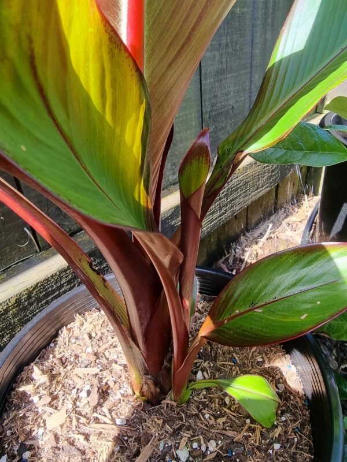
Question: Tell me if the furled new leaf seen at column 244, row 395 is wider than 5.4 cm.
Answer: no

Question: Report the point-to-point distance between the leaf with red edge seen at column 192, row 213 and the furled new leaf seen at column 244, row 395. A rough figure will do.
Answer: approximately 22 cm

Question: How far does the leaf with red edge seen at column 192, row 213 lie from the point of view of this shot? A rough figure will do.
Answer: approximately 42 cm

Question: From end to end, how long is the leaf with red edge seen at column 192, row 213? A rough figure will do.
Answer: approximately 18 cm

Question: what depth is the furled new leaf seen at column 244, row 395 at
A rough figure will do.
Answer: approximately 50 cm

